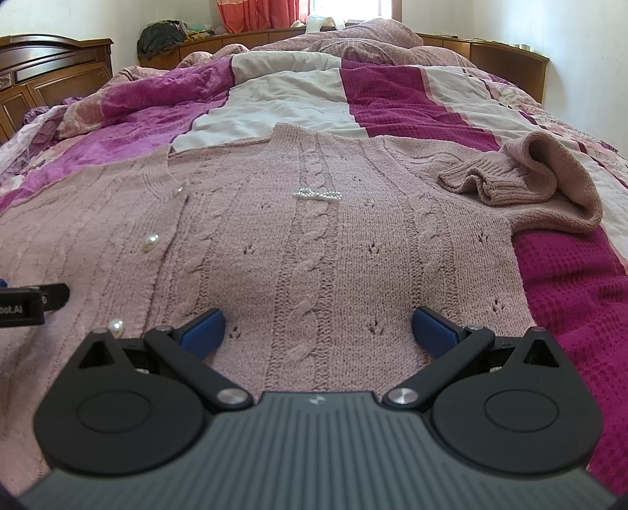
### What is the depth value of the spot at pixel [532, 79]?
56.4 inches.

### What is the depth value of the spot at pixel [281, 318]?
5.3 inches.

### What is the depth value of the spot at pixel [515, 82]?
62.1 inches.

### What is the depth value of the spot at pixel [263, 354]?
4.7 inches.

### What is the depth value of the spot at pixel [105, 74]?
52.2 inches.

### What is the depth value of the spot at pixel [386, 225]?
7.2 inches.

